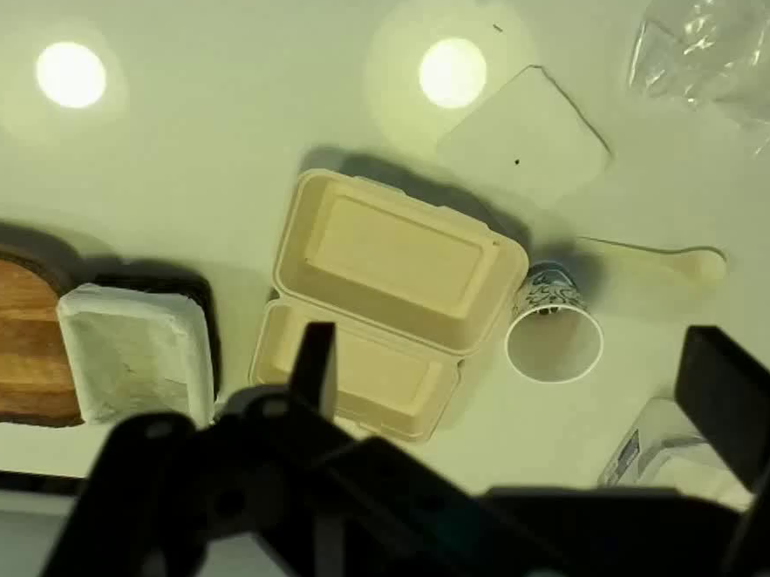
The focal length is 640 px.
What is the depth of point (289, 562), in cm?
10.9
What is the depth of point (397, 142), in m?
0.621
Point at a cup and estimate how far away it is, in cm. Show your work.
Position in the image: (553, 336)
Endpoints: (521, 286), (575, 380)
Size in pixels = sqrt((575 - 521)**2 + (380 - 286)**2) = 108 px
Physical size ~ 10.1 cm
Depth = focal length * physical size / size in pixels = 640 * 10.1 / 108 = 59.9 cm
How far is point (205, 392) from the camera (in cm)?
75.2
